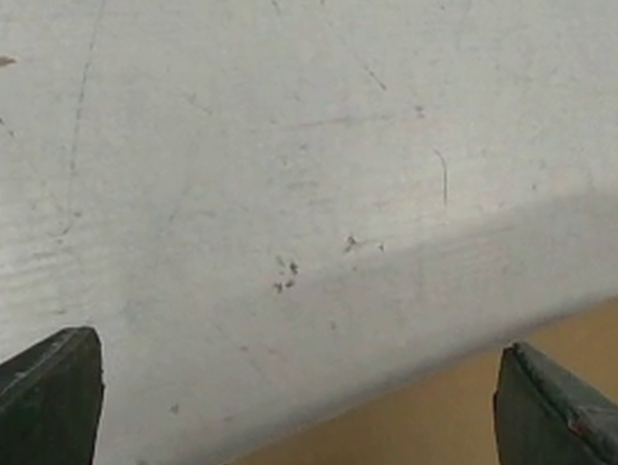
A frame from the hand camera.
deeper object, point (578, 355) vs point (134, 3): Point (134, 3)
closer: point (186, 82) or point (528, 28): Point (186, 82)
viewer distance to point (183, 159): 28.5 cm
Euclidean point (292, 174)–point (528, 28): 12.2 cm
